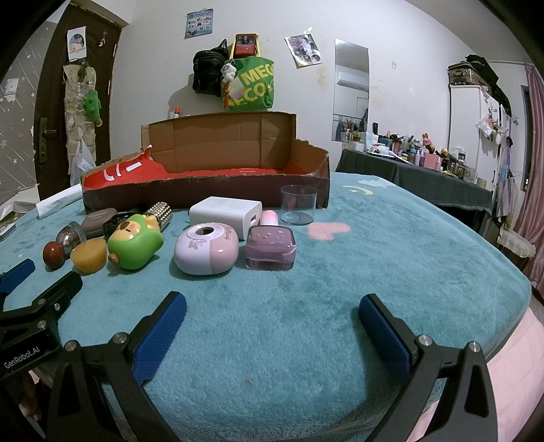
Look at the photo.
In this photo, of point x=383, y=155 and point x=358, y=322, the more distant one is point x=383, y=155.
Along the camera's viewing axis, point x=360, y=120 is 132 cm out.
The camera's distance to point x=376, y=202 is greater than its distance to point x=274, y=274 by 16 cm.
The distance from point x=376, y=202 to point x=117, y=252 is 34 cm.
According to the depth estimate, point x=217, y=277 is 13 cm from the camera.
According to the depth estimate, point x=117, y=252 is 12 cm from the camera.
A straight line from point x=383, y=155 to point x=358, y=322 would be 137 cm long.
